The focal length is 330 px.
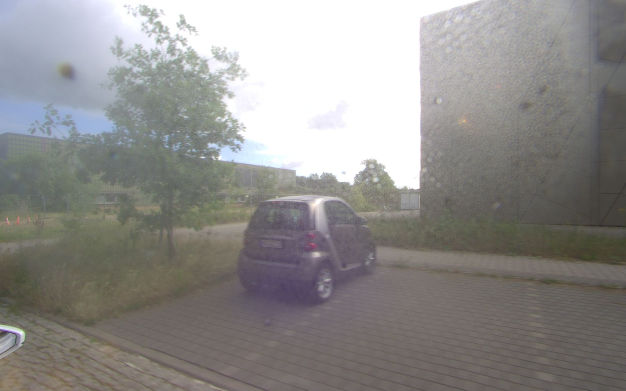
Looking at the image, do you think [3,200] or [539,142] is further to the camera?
[3,200]

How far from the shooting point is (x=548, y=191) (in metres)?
13.8

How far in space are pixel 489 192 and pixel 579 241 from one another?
7689 mm

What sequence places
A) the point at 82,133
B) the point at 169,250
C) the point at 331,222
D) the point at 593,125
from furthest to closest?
the point at 593,125 → the point at 169,250 → the point at 82,133 → the point at 331,222

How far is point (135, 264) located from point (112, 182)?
1844 millimetres

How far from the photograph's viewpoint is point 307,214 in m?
4.93

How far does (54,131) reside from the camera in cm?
597

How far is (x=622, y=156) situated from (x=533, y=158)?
2873 mm

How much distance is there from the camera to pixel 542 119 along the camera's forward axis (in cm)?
1398

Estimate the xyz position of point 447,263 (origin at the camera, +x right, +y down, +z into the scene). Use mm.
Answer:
(2927, 1435, 7106)

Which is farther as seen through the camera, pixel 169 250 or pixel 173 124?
pixel 169 250

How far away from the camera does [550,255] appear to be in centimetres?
764

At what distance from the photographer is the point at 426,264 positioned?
7.10 metres

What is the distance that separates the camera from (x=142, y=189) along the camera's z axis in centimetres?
774

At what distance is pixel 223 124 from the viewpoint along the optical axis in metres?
7.17

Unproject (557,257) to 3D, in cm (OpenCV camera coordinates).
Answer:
(565, 138, 753)

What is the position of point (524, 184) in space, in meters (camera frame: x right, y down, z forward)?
(9.23, -0.47, 14.25)

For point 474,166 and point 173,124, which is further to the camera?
point 474,166

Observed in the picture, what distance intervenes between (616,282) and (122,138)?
9269mm

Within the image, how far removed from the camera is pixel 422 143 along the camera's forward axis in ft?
54.3

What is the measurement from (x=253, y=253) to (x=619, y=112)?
15291 mm

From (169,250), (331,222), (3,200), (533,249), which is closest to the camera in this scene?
(331,222)

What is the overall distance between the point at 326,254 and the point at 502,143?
43.2 ft
